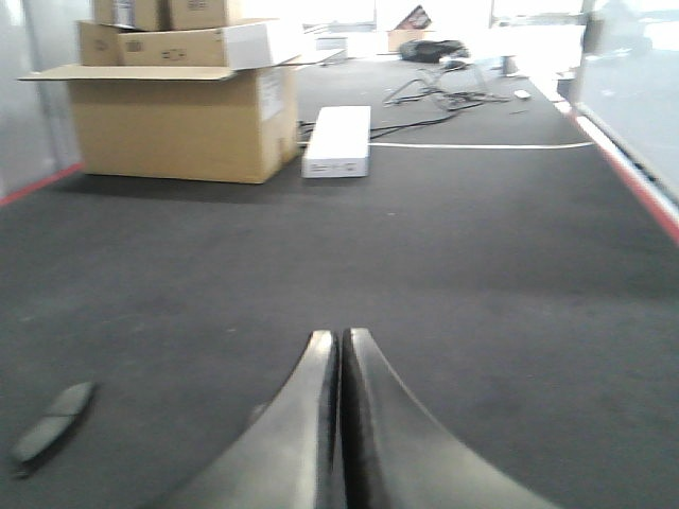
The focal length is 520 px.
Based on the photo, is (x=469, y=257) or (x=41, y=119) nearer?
(x=469, y=257)

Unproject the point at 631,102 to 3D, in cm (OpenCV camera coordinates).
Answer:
(69.0, -31.8, 124.2)

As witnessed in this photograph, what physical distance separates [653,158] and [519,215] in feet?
1.216

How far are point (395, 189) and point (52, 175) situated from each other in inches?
33.30

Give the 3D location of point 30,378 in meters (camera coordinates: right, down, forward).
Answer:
(-0.338, 0.155, 0.580)

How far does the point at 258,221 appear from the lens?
961mm

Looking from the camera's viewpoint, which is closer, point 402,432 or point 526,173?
point 402,432

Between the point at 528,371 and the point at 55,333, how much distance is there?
0.562m

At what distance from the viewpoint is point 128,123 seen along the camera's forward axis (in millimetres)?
1159

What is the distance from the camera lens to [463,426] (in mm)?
491

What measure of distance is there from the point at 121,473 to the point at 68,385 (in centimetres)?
15.5

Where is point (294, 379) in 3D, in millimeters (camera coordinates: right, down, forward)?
(-8, 27, 99)

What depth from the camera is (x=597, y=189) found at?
3.415ft

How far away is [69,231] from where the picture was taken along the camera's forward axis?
3.116ft

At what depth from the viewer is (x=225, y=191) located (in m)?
1.119

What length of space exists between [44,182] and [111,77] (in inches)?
14.60

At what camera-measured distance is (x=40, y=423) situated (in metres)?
0.502

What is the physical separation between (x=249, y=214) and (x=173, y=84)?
1.112 feet

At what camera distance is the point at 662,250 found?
79.6 centimetres

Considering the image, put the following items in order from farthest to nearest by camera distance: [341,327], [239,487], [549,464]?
[341,327], [549,464], [239,487]

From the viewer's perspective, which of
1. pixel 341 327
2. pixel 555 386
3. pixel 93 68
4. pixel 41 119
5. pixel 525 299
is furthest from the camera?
pixel 41 119

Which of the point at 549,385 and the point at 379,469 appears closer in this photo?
the point at 379,469

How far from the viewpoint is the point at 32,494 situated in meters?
0.441
